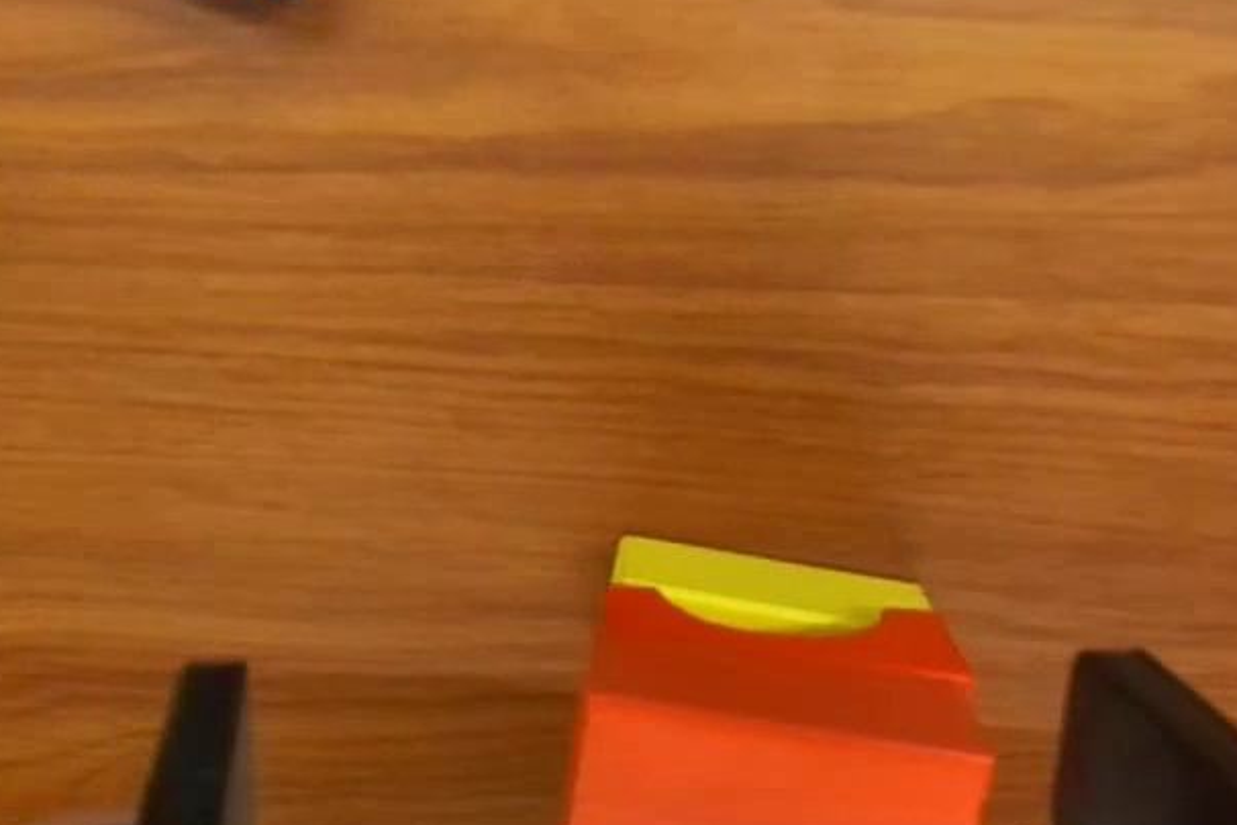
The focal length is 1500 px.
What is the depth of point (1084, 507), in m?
0.302
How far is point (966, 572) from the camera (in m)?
0.310
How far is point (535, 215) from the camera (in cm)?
29.8
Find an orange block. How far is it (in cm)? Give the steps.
Pixel: (778, 750)
Edge pixels: (580, 709), (990, 772)
Span in pixels = sqrt((990 - 580)**2 + (772 - 709)**2) = 415 px
Actual span ~ 6.3 cm
Distance = focal length * actual span / span in pixels = 1500 * 6.3 / 415 = 22.8 cm
